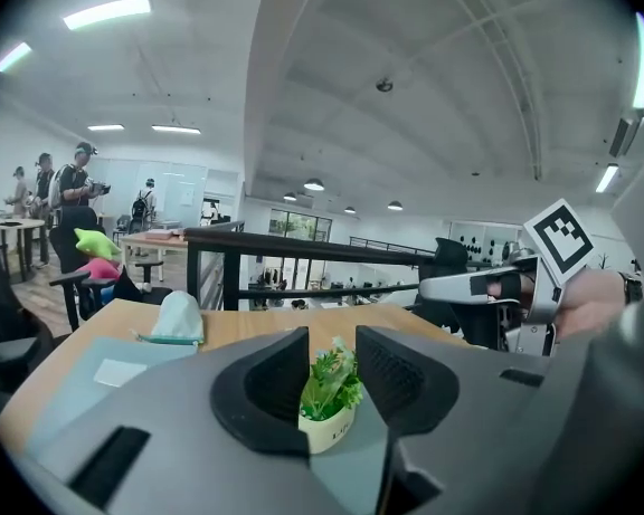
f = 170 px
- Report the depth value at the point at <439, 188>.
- I'd estimate 453.5 cm.
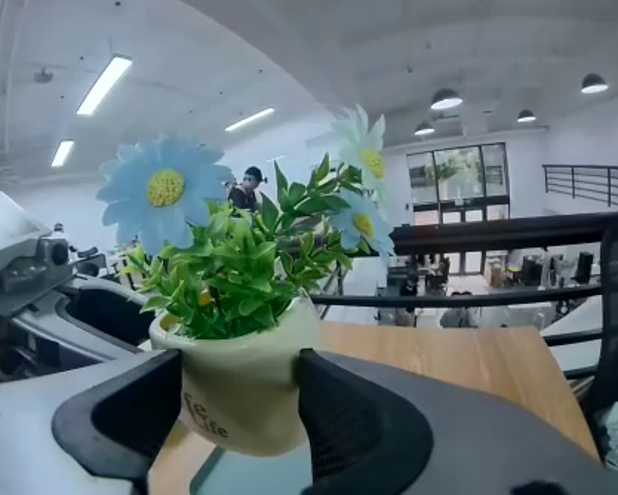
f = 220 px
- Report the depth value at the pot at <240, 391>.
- I'd estimate 8.4 cm.
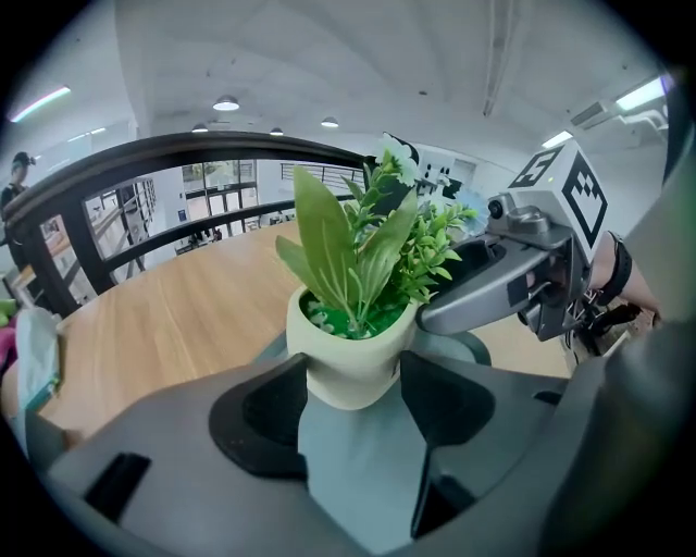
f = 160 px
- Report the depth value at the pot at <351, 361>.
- I'd estimate 7.9 cm.
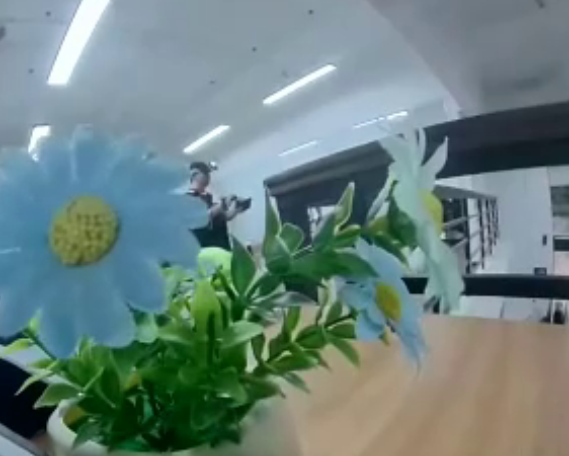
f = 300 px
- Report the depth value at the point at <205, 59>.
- I'd estimate 439.3 cm.
